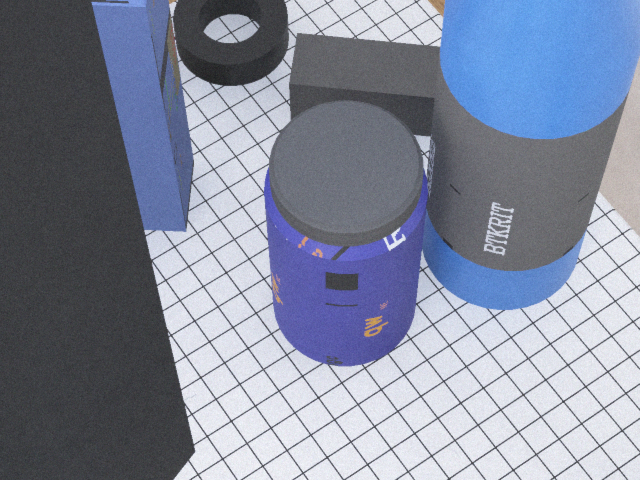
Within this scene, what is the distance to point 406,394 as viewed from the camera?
687mm

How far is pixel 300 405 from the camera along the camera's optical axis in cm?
68.5

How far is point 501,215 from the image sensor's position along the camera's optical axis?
2.064ft

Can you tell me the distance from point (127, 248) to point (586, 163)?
0.898 ft

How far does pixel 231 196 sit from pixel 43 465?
0.341m

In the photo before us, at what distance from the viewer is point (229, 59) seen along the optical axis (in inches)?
29.60

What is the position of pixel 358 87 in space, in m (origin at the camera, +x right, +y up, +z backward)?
(0.018, 0.073, -0.724)

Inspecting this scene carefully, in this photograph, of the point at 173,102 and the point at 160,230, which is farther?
the point at 160,230

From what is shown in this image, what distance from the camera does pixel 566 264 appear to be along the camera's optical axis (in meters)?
0.688

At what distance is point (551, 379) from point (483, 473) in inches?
2.20

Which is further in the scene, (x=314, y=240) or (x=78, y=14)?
(x=314, y=240)

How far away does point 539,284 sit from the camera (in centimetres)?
68.9

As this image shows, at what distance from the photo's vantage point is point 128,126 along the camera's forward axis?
646 mm

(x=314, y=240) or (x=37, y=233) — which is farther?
(x=314, y=240)

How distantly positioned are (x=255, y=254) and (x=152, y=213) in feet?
0.173

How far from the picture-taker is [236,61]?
0.751 metres

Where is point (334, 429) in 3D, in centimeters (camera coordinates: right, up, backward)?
(0.7, -8.5, -67.9)
